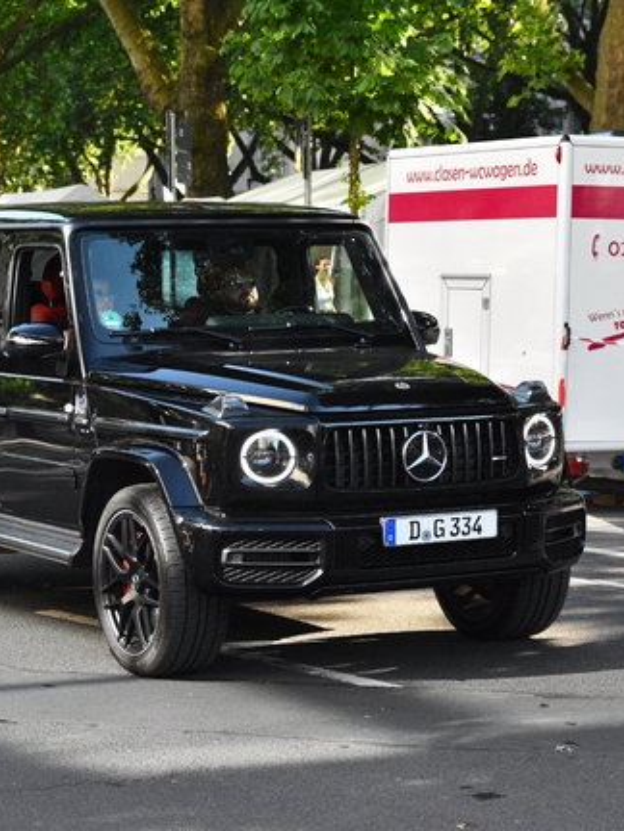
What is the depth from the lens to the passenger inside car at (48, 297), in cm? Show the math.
Edges: (57, 254), (57, 328)
True size across the view ≈ 33.9 cm
Apparent size = 328 - 254 = 74 px
Focal length ≈ 2030 px
Depth = focal length × true size / apparent size = 2030 × 33.9 / 74 = 930.0 cm
